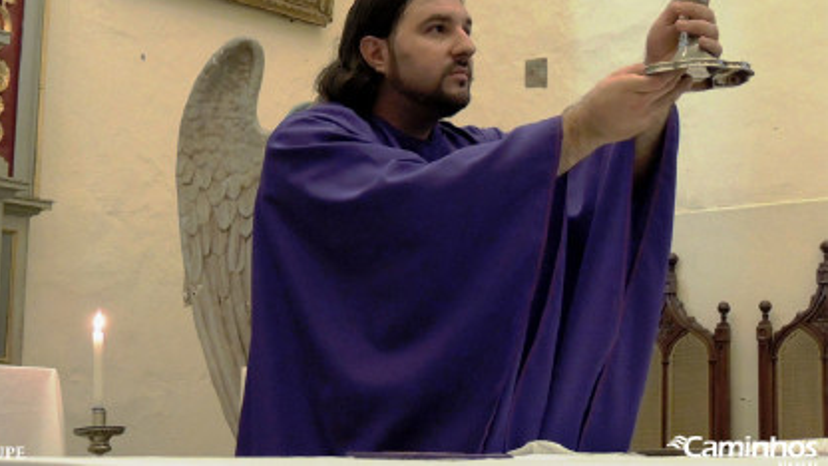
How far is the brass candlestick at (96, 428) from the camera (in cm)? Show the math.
Endpoints: (76, 427), (105, 455)
Real size ≈ 10.3 cm
Apparent size = √((105 - 76)² + (455 - 427)²) = 40 px
Focal length ≈ 1360 px
Distance from the camera = focal length · real size / apparent size = 1360 · 10.3 / 40 = 350.2 cm
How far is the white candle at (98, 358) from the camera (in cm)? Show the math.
Endpoints: (99, 309), (99, 406)
Real size ≈ 26.1 cm
Apparent size = 406 - 309 = 97 px
Distance from the camera = focal length · real size / apparent size = 1360 · 26.1 / 97 = 365.9 cm
